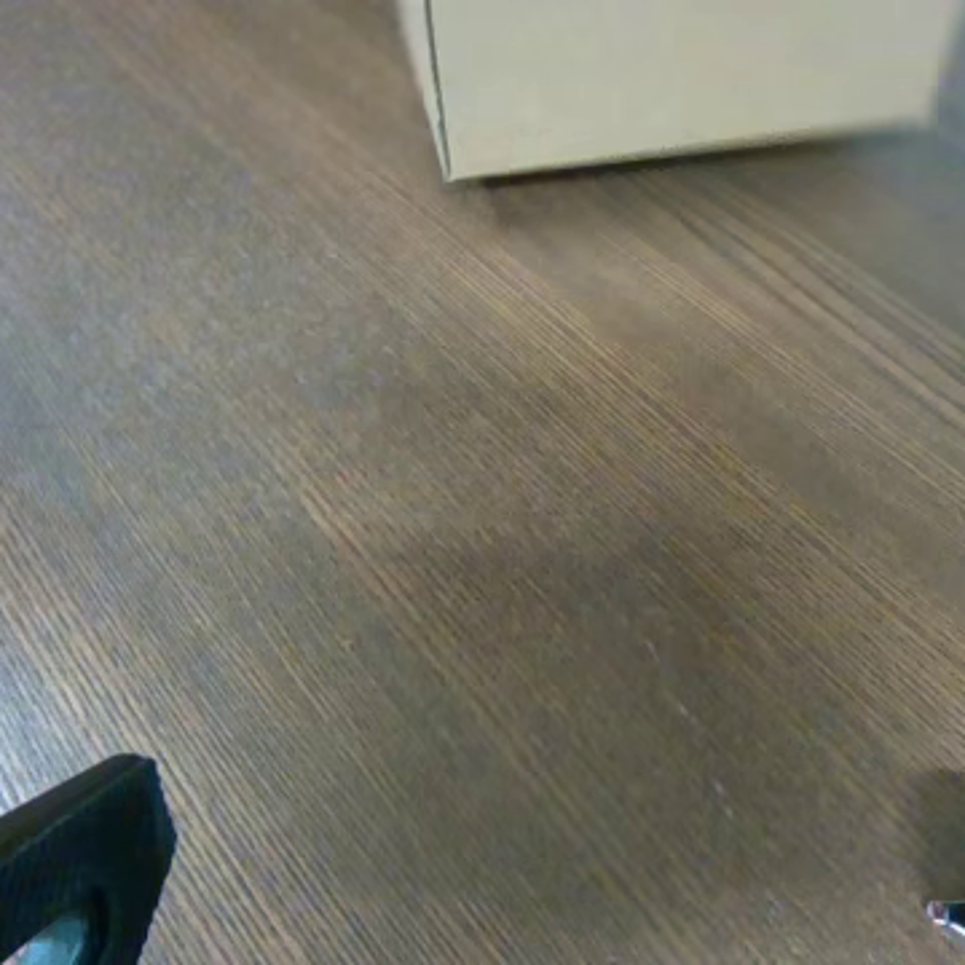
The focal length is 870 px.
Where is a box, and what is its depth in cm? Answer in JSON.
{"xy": [569, 81], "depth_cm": 29.3}
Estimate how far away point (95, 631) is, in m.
0.221
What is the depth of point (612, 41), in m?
0.285
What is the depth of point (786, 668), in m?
0.224
